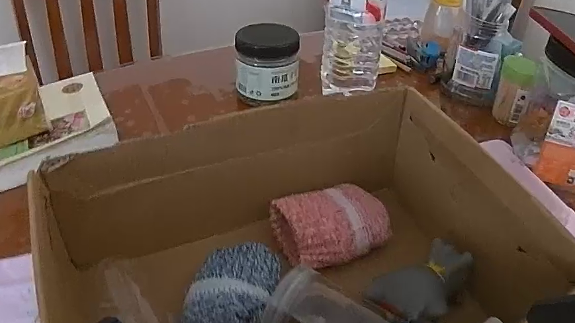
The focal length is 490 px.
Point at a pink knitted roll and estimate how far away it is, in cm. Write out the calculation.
Pixel: (331, 221)
Endpoints: (276, 238), (388, 215)
Size in pixels = sqrt((388 - 276)^2 + (238 - 215)^2) = 114 px
Physical size: about 8.9 cm
Depth = focal length * physical size / size in pixels = 490 * 8.9 / 114 = 38.3 cm
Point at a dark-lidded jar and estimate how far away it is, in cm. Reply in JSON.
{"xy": [268, 61], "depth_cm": 50.6}
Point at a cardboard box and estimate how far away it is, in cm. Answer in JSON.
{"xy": [218, 168], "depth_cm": 36.0}
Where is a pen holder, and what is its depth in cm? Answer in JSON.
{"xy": [476, 55], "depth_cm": 52.2}
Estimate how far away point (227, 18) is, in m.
1.313
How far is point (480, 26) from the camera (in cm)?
50.7
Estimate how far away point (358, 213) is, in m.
0.370
